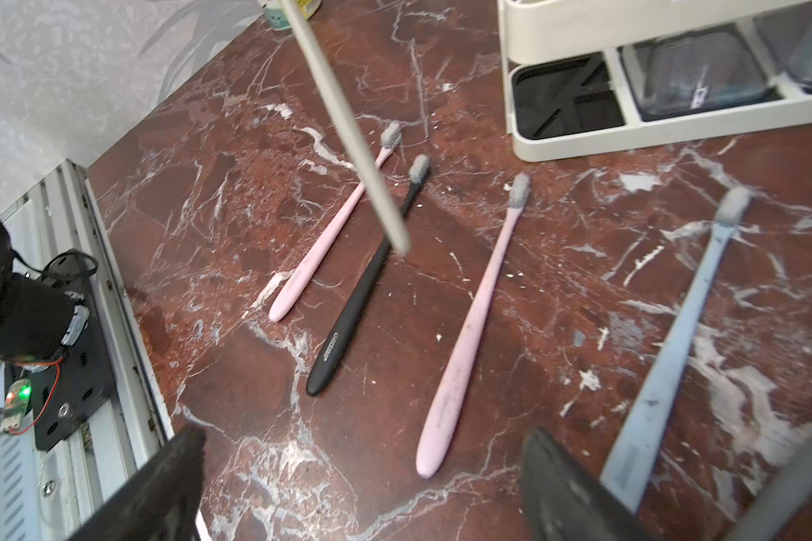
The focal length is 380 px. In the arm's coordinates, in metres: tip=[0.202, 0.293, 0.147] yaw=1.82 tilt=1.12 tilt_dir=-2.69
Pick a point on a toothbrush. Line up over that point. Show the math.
Toothbrush: at (441, 421)
Spot straight below the gripper: (458, 483)
Error right in the image ≈ -0.004 m
Error up in the image ≈ 0.027 m
Image right, in the arm's axes = (cos(yaw), sin(yaw)) = (cos(1.82), sin(1.82)) = (-0.247, 0.969)
Image up, in the arm's axes = (-sin(yaw), cos(yaw)) = (-0.969, -0.247)
Move = error right × image right + error up × image up = -0.004 × (-0.247, 0.969) + 0.027 × (-0.969, -0.247) = (-0.025, -0.011) m
New position = tip + move = (0.202, 0.293) + (-0.025, -0.011) = (0.177, 0.282) m
Length of the move = √((-0.025)² + (-0.011)²) = 0.027 m
Lined up before the move (within 0.02 m)? 0.027 ≥ 0.02, so no
